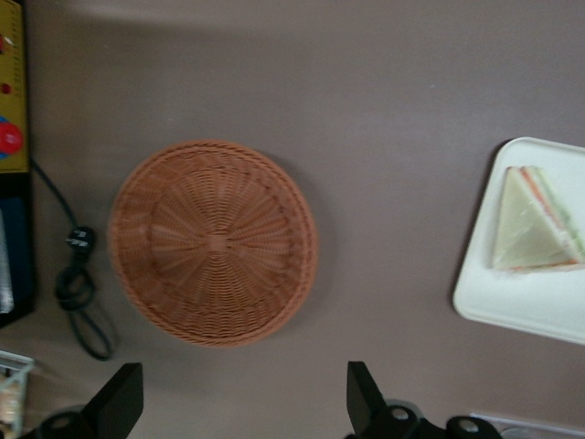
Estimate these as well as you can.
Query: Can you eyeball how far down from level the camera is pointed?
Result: approximately 79 deg
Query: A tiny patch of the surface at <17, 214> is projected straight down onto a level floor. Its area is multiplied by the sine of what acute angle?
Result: approximately 7 deg
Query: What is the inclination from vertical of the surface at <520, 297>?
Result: approximately 90 deg
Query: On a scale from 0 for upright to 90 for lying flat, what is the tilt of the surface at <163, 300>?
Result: approximately 35 deg
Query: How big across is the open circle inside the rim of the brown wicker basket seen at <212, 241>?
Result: approximately 27.4 cm
